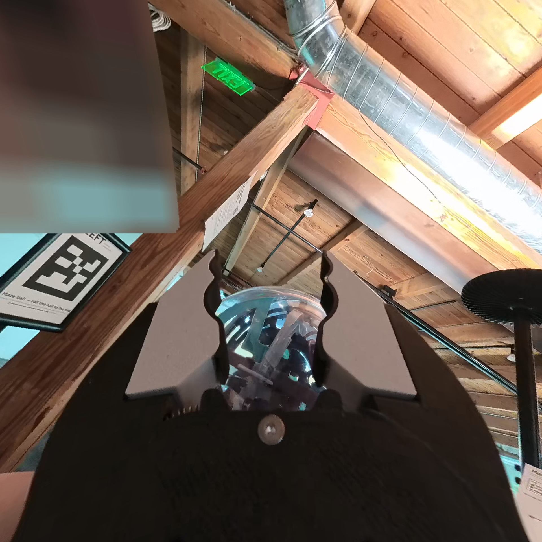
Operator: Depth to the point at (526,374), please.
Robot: It's 84.5 cm away.
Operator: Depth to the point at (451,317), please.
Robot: It's 356.6 cm away.
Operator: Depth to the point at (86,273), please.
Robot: It's 65.1 cm away.
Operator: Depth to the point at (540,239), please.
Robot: It's 146.0 cm away.
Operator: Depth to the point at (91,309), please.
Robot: It's 74.1 cm away.
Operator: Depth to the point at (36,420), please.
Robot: It's 61.2 cm away.
